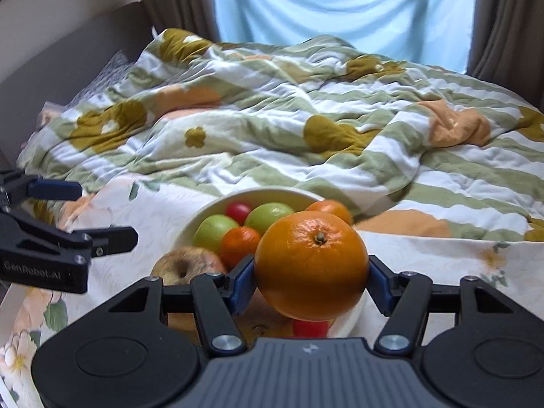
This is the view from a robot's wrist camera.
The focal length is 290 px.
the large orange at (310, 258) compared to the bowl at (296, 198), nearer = large orange
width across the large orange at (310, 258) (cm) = 4.8
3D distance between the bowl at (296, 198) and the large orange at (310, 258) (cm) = 19.1
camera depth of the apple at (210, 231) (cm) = 24.9
